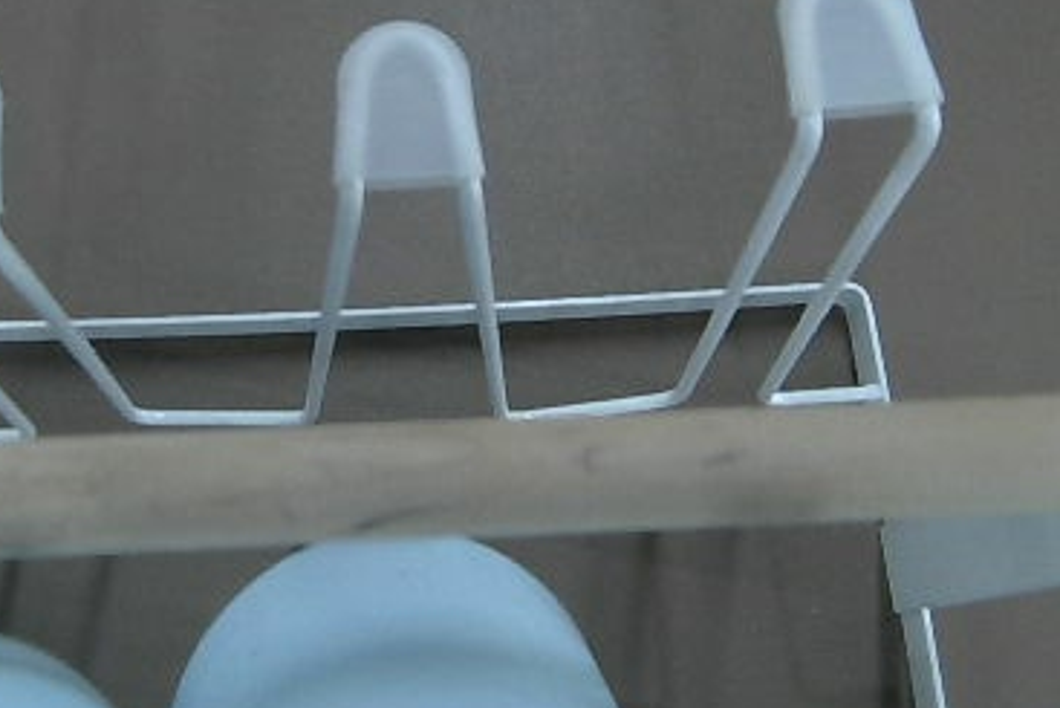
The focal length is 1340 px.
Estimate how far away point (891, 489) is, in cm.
15.2
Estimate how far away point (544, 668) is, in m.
0.17
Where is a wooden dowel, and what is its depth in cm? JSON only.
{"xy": [316, 469], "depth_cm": 15.1}
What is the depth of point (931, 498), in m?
0.15
